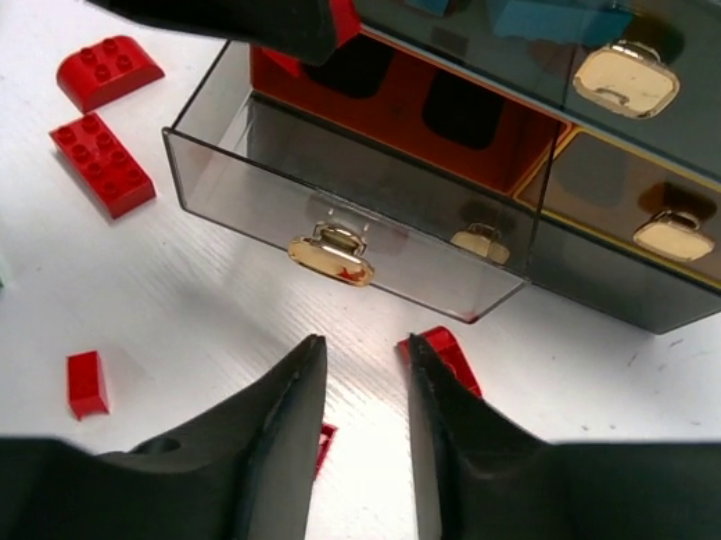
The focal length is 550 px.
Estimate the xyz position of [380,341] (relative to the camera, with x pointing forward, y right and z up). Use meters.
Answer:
(0.356, 0.014, -0.047)

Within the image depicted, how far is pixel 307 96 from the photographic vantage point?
314 millimetres

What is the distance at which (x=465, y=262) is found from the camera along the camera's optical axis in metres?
0.229

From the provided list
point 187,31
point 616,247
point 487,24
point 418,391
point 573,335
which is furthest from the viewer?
point 573,335

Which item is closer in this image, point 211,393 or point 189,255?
point 211,393

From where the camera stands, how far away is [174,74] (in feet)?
1.338

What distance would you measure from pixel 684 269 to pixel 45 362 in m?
0.381

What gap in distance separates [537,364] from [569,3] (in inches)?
9.41

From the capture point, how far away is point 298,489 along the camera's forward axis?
102 mm

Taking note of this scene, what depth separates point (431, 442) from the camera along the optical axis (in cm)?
7.9

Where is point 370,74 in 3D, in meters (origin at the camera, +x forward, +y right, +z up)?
(0.328, 0.007, 0.117)

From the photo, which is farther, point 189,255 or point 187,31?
point 189,255

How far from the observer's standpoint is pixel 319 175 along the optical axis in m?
0.357

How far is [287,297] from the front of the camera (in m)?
0.357

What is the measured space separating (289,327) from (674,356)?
0.288 metres

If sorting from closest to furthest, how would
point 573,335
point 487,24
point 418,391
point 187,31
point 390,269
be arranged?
1. point 418,391
2. point 187,31
3. point 487,24
4. point 390,269
5. point 573,335

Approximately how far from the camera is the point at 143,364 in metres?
0.324

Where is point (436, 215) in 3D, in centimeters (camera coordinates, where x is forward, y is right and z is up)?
(35.1, 4.9, 3.5)

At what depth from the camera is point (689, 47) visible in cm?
20.5

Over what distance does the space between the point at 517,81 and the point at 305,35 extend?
11.0 cm

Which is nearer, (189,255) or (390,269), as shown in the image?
(390,269)

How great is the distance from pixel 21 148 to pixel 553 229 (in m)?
0.343

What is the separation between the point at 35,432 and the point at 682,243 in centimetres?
36.7
